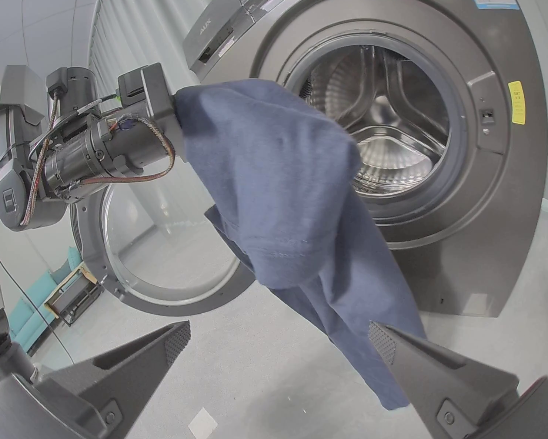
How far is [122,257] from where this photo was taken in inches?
12.80

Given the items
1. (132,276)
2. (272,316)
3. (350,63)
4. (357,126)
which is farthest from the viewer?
(272,316)

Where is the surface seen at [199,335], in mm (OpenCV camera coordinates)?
(-315, 483, 695)

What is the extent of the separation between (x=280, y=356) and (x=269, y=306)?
0.706 feet

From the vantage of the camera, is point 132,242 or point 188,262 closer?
point 132,242

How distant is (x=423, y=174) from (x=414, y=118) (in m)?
0.168

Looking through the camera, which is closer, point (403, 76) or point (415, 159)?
point (403, 76)

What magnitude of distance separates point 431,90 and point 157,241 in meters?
0.743

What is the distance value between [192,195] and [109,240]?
7.69 inches

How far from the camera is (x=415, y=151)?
0.469 meters

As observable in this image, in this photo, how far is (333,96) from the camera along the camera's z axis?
1.701ft

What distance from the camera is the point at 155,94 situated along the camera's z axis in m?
0.108

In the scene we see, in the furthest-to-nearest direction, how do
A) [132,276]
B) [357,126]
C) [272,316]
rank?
1. [272,316]
2. [357,126]
3. [132,276]

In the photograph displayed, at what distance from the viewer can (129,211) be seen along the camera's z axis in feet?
1.048

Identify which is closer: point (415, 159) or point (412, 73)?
point (412, 73)

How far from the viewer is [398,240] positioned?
0.342 meters

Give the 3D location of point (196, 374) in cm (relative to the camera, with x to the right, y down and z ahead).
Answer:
(-27.6, 54.3, 52.9)

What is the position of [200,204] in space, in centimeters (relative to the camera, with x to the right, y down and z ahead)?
(-14.7, -3.1, 37.2)

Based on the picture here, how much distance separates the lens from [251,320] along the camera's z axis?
2.188 feet

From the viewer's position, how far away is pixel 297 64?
0.865 feet

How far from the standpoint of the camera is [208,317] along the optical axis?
0.769 metres

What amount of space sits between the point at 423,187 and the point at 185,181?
1.513 ft

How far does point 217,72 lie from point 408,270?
1.960 ft
